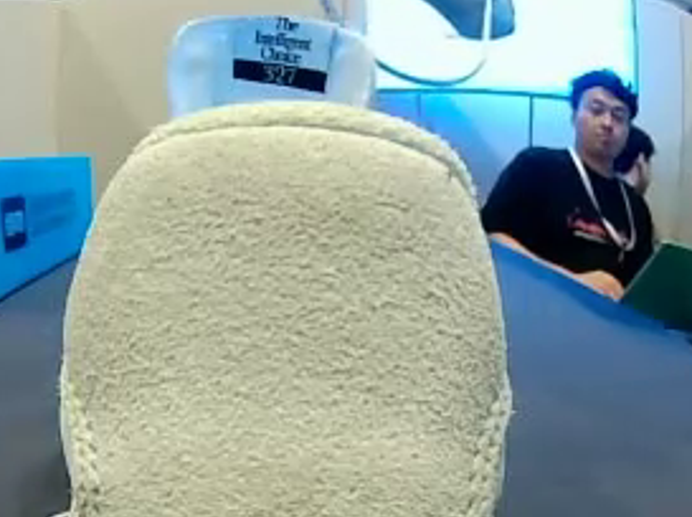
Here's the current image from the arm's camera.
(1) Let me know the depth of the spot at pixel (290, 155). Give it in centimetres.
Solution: 6.5 centimetres
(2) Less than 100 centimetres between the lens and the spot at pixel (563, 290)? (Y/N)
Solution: Y
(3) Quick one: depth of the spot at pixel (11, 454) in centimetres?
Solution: 19.2 centimetres
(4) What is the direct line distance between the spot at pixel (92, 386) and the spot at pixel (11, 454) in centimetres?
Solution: 18.8 centimetres
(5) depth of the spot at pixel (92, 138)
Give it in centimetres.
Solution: 246.5 centimetres
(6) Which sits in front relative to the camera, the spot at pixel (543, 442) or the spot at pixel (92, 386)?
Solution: the spot at pixel (92, 386)
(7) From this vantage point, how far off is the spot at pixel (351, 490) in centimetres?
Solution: 5.7 centimetres
